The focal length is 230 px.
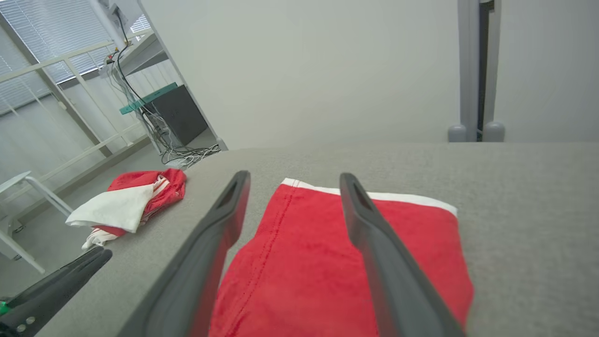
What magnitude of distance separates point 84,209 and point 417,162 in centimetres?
48.4

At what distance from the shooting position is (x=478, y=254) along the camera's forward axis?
0.561 ft

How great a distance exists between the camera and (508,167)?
9.40 inches

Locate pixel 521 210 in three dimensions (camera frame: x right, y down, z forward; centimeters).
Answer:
(19.3, 4.0, 18.9)

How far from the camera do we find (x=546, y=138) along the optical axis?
0.46 meters

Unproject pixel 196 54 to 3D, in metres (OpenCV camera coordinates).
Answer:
(-0.383, -0.422, 0.862)

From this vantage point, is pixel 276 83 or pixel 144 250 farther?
pixel 276 83

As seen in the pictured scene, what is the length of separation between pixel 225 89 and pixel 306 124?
36.9 cm

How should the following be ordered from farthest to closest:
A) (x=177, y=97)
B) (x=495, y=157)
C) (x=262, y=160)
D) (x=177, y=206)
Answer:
1. (x=177, y=97)
2. (x=262, y=160)
3. (x=177, y=206)
4. (x=495, y=157)

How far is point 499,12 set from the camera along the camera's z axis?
1.304 ft

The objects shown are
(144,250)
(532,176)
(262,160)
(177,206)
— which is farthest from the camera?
(262,160)

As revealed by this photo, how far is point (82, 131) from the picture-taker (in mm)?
2487

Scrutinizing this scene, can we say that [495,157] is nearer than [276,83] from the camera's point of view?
Yes

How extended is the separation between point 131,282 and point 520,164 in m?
0.48

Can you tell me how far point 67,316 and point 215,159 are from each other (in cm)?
37.6

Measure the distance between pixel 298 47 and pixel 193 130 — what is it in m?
1.91

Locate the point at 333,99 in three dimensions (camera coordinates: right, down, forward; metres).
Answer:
(0.105, -0.192, 0.669)

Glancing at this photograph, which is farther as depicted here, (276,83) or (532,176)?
(276,83)

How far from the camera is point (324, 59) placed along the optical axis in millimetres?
615

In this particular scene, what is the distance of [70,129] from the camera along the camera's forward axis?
7.820 ft

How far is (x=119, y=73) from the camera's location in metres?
1.42

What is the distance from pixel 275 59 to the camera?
0.69 metres

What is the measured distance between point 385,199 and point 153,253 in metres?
0.32
